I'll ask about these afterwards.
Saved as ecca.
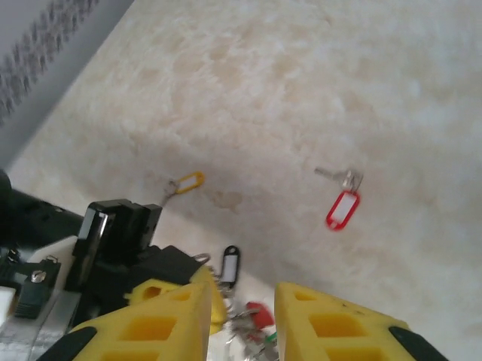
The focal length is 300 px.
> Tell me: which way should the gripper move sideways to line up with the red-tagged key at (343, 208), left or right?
right
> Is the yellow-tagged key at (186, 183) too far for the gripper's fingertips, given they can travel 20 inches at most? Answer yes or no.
No.
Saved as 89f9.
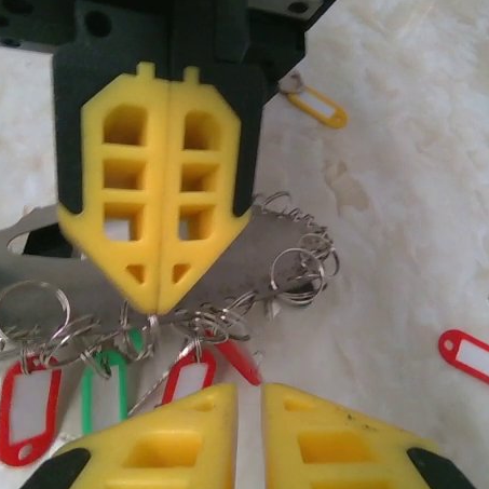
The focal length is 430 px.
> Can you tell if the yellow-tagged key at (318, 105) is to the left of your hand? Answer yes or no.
No.
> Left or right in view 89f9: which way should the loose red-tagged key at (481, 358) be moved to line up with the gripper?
left
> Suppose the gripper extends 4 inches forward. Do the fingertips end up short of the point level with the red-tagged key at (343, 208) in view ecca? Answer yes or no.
Yes.
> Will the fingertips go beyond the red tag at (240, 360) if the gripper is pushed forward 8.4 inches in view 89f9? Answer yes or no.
Yes.
